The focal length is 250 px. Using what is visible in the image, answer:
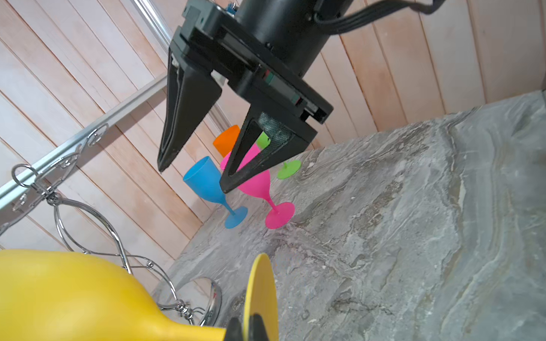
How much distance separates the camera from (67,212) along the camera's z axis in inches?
21.11

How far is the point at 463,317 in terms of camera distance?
264 mm

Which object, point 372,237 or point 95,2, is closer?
point 372,237

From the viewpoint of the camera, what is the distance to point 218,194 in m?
0.603

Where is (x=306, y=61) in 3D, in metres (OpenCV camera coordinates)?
(0.019, -0.061, 0.159)

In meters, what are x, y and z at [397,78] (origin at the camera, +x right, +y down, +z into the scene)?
(0.266, -0.184, 0.596)

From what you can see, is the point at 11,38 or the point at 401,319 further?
the point at 11,38

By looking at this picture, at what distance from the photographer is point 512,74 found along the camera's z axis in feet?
1.695

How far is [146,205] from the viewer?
2.191ft

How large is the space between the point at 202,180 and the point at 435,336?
0.468m

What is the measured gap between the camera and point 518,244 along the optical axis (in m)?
0.292

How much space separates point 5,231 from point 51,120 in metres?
0.253

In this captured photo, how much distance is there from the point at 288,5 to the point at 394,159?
1.393 feet

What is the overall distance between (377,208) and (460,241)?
0.122 m

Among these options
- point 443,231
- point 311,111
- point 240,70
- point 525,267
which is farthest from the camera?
point 443,231

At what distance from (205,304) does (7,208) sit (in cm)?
45.6

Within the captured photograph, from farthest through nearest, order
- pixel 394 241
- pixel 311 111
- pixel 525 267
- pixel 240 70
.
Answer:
pixel 394 241, pixel 525 267, pixel 311 111, pixel 240 70

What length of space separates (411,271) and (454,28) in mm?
430

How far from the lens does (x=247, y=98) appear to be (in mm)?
146

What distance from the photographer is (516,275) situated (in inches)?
10.73

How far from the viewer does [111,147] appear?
2.064 ft

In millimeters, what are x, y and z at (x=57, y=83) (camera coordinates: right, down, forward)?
(-523, -196, 565)

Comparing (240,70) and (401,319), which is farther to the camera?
(401,319)
